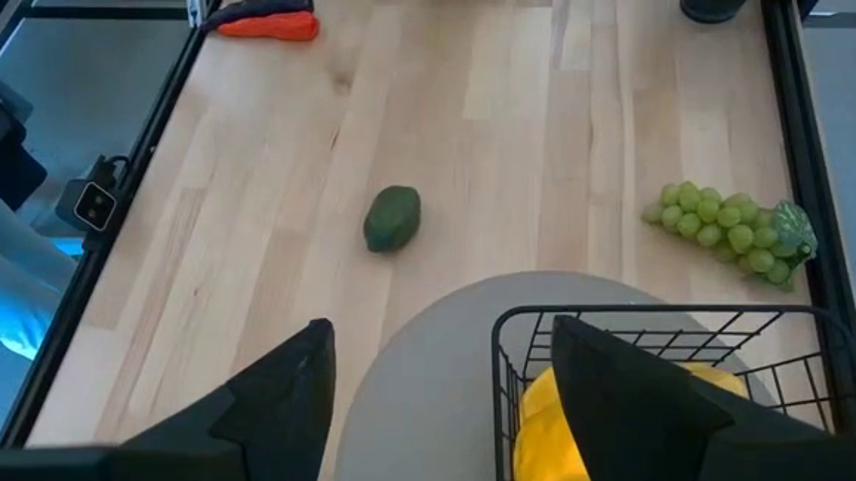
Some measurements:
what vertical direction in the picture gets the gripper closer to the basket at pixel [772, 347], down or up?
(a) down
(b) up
(a) down
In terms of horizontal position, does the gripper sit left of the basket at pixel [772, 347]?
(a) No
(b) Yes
(b) Yes
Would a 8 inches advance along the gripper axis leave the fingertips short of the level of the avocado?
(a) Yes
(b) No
(a) Yes
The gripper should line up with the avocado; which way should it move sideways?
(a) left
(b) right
(a) left
